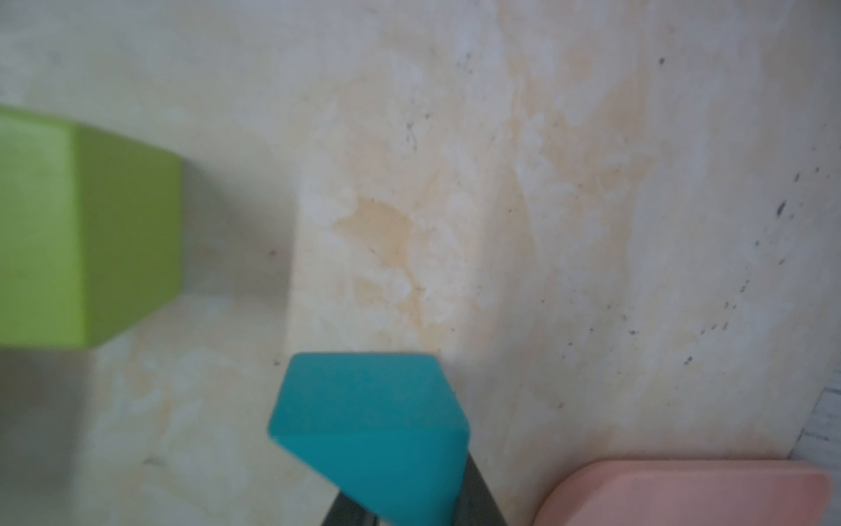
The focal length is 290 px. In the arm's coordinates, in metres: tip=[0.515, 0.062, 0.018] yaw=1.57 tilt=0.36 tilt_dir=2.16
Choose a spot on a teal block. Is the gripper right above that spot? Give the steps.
Teal block: at (378, 457)
Going straight down, the gripper lands at: (412, 437)
Error right in the picture ≈ -0.016 m
Error up in the picture ≈ 0.023 m (as if seen from straight overhead; perspective puts the point's pixel below the landing spot)
Picture right, in the arm's axes = (cos(yaw), sin(yaw)) = (cos(1.57), sin(1.57)) = (0.001, 1.000)
Picture up, in the arm's axes = (-sin(yaw), cos(yaw)) = (-1.000, 0.001)
Move = error right × picture right + error up × picture up = -0.016 × (0.001, 1.000) + 0.023 × (-1.000, 0.001) = (-0.023, -0.016) m
Goal = tip + move = (0.515, 0.062) + (-0.023, -0.016) = (0.492, 0.046) m
Length of the move = √((-0.023)² + (-0.016)²) = 0.028 m
Lined up (within 0.02 m)? 0.028 ≥ 0.02, so no
